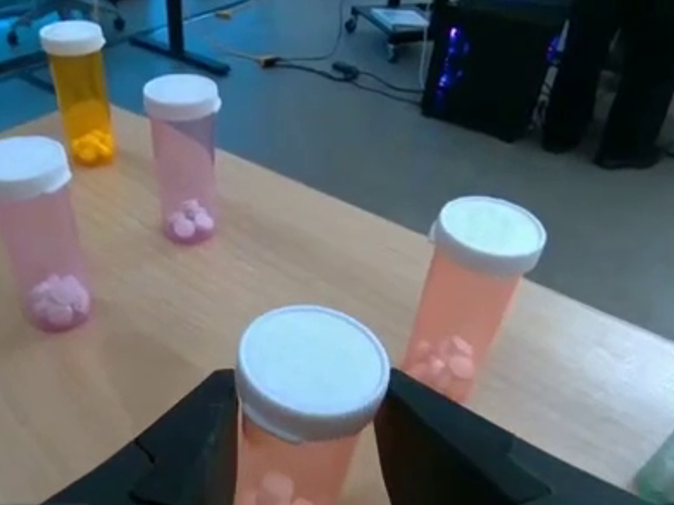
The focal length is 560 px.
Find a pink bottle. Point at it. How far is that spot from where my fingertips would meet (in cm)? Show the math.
Where the fingertips would meet: pixel (314, 388), depth ~ 10.9 cm
Pink bottle: pixel (18, 168), depth ~ 15.7 cm
Forward = object depth - fingertip depth = 15.7 - 10.9 = 4.8 cm
Right of the fingertips ~ -7.9 cm
Down from the fingertips ~ -5.4 cm
Distance = sqrt(forward**2 + right**2 + down**2) = sqrt(4.8**2 + (-7.9)**2 + (-5.4)**2) = 10.7 cm
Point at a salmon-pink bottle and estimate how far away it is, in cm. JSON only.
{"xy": [485, 233], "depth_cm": 13.6}
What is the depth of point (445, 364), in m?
0.161
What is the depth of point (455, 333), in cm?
15.1
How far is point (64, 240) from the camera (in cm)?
17.5
